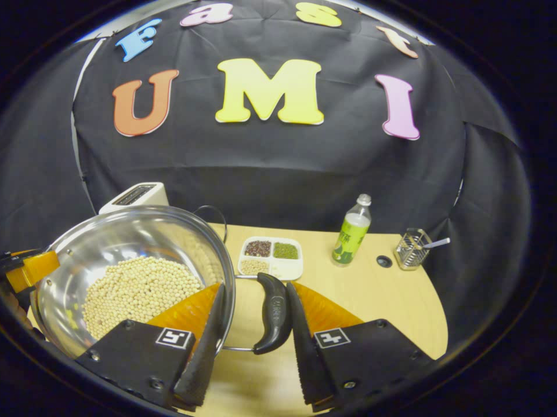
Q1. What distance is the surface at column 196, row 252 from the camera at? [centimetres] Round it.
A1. ~19 centimetres

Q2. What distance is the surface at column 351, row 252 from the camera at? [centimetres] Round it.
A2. ~42 centimetres

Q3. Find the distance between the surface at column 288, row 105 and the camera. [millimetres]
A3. ~527 millimetres

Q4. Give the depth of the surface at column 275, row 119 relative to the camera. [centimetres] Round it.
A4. ~55 centimetres

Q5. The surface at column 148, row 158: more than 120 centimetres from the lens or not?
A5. nope

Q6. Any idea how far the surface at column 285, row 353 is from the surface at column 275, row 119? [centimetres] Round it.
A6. ~69 centimetres

